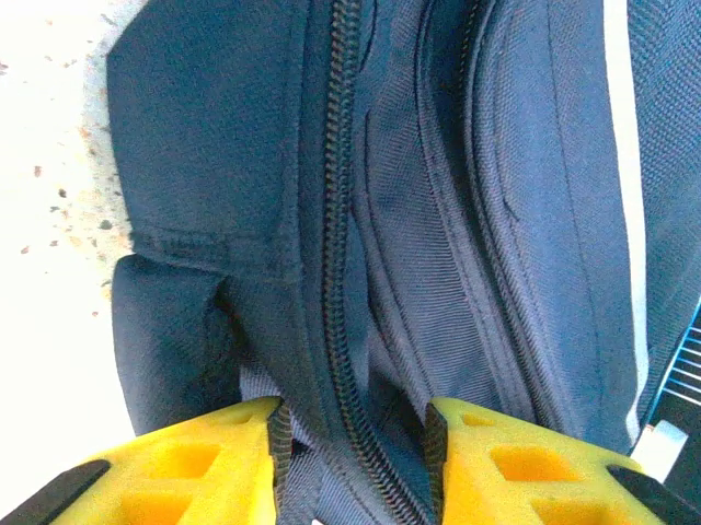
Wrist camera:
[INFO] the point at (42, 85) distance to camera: 10 centimeters
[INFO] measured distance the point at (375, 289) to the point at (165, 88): 7 centimeters
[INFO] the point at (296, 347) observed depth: 8 centimeters
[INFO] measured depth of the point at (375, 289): 12 centimeters
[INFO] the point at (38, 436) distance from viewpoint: 12 centimeters
